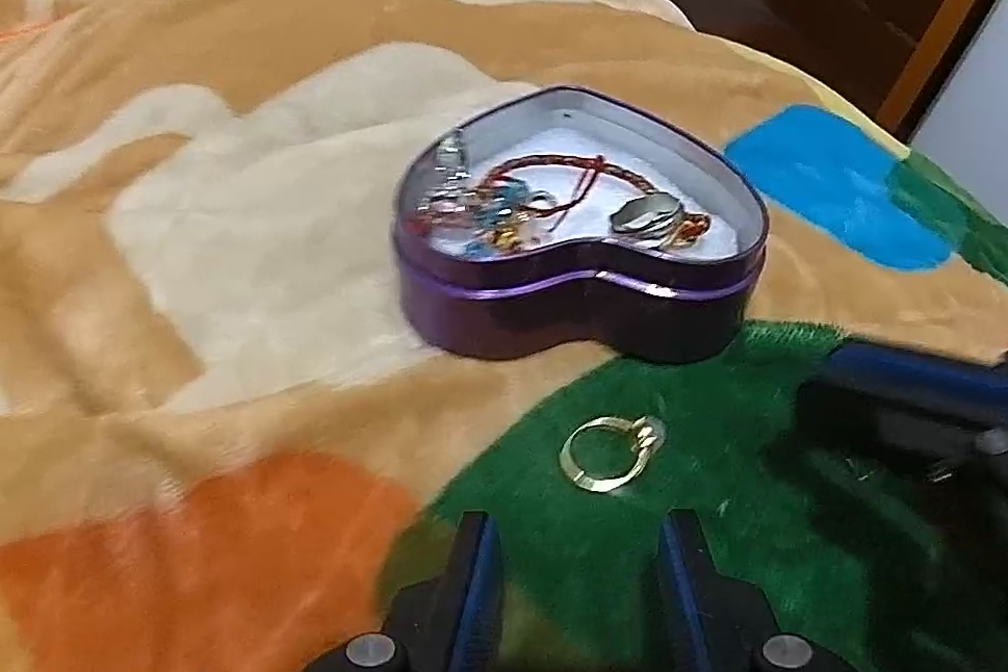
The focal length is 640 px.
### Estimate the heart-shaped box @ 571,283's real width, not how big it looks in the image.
Something like 0.098 m.

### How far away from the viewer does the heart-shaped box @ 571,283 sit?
0.156 m from the camera.

